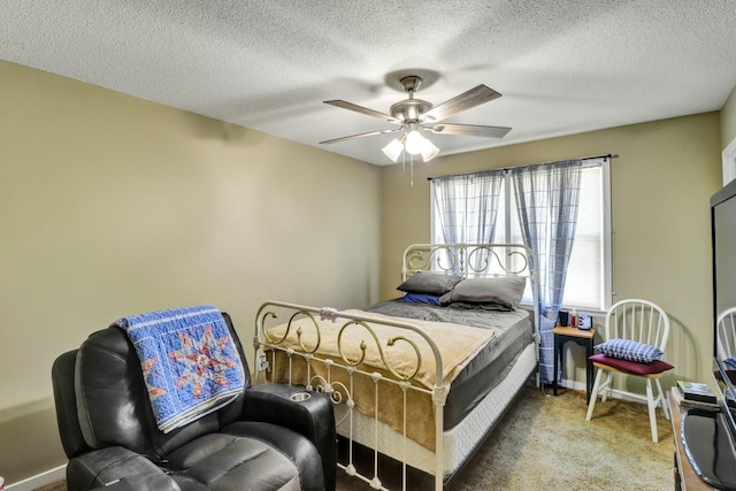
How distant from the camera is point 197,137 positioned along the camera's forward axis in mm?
2828

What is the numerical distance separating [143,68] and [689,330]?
4.50 metres

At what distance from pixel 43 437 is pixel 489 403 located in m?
2.73

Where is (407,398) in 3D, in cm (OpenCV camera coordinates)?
(20, 77, 173)

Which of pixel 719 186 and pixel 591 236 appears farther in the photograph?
pixel 591 236

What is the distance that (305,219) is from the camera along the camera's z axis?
371 cm

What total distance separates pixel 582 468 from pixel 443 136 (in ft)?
9.44

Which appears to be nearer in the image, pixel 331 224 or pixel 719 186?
pixel 719 186

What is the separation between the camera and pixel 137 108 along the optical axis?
2.49 meters

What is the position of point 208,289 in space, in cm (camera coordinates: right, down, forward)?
(-133, 37, 289)

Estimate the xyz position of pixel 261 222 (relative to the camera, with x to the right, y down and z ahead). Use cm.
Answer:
(-101, -22, 329)

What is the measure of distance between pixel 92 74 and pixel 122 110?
29cm

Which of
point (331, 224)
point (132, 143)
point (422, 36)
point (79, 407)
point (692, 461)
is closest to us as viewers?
point (692, 461)

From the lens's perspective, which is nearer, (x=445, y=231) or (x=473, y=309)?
(x=473, y=309)

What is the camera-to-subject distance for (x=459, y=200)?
4.10m

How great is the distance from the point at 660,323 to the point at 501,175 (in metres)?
1.96

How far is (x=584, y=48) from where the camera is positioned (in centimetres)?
187

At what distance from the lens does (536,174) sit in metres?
3.57

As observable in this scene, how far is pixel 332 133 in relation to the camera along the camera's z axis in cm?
337

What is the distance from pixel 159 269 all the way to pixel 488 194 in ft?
10.7

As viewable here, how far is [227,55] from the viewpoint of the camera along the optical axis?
1.96 meters

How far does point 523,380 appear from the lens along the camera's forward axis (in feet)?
9.58

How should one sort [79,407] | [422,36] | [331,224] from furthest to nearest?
[331,224] > [422,36] > [79,407]
